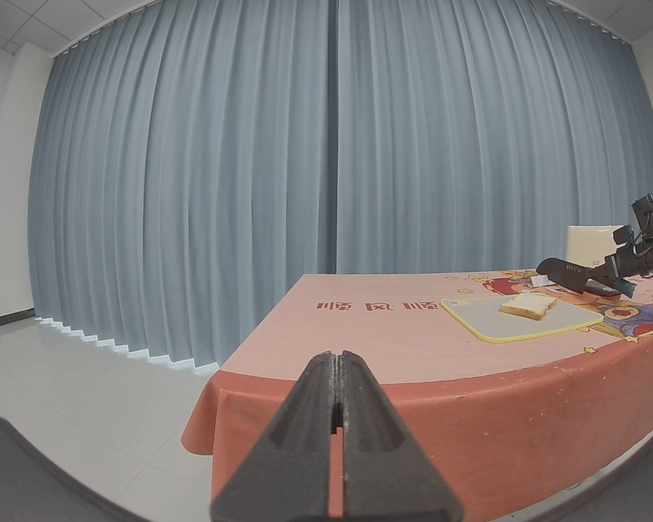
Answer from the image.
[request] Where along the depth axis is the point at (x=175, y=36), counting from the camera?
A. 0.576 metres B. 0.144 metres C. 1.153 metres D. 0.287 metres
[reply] C.
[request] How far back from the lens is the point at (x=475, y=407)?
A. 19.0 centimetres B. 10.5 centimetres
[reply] A.
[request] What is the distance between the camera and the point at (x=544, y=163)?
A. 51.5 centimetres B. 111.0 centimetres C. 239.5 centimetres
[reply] B.
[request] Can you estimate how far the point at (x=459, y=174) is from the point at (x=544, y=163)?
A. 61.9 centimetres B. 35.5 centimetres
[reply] A.
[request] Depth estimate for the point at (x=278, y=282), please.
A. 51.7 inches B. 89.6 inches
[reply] A.
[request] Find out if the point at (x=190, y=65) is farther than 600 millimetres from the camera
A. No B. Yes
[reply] B.
